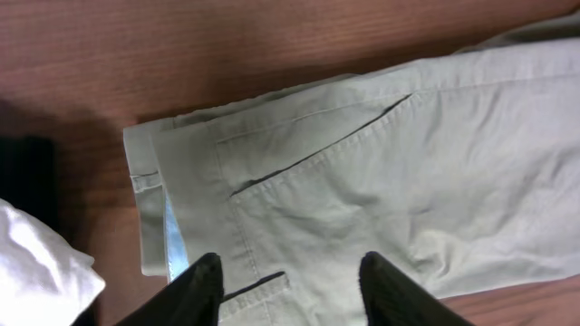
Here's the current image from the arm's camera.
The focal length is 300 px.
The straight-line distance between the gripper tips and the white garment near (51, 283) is 10.6 centimeters.
